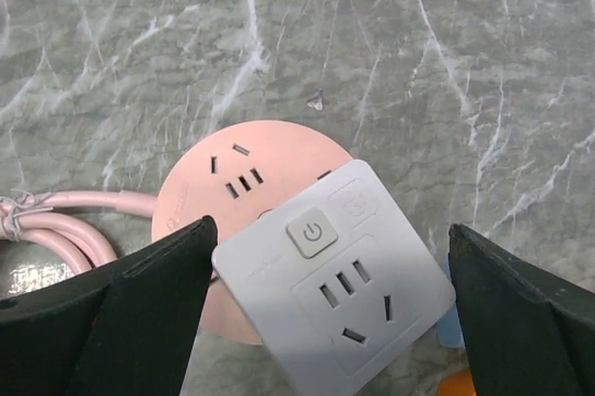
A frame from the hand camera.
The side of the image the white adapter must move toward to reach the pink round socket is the left.
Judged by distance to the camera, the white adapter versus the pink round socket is closer.
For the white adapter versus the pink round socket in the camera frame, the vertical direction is down.
